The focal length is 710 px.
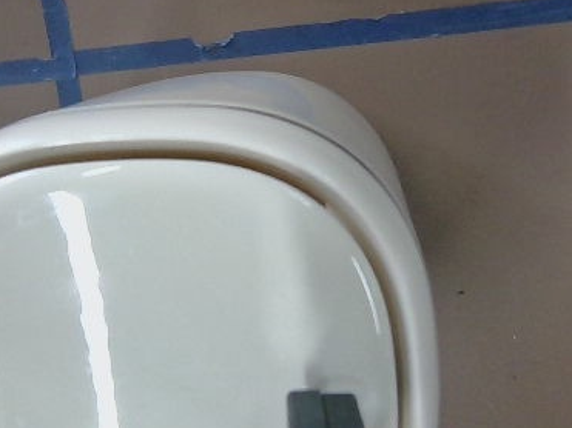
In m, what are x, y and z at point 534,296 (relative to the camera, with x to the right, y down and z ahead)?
(0.098, 0.033, 0.287)

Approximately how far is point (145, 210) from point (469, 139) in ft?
0.523

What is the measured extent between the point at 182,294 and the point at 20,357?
0.042m

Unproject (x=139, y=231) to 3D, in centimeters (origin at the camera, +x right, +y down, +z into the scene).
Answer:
(-3.1, 0.4, 14.9)

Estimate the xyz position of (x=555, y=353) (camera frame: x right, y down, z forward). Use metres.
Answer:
(0.109, 0.056, 0.293)

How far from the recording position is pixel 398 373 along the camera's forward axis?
15.8 cm

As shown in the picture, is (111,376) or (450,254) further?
(450,254)

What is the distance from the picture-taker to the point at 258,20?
0.867 feet

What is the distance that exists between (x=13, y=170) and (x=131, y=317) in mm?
41

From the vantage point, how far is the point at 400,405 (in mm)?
161

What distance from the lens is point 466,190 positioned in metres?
0.276

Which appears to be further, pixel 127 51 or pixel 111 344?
pixel 127 51

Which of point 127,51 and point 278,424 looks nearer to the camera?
point 278,424

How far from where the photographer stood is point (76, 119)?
0.148m

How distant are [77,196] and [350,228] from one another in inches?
2.25

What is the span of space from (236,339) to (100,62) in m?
0.160

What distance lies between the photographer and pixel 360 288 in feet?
0.493

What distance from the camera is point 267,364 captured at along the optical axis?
0.518ft

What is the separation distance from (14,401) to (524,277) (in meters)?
0.197

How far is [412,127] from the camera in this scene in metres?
0.271

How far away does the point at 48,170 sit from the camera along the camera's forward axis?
14.7 cm
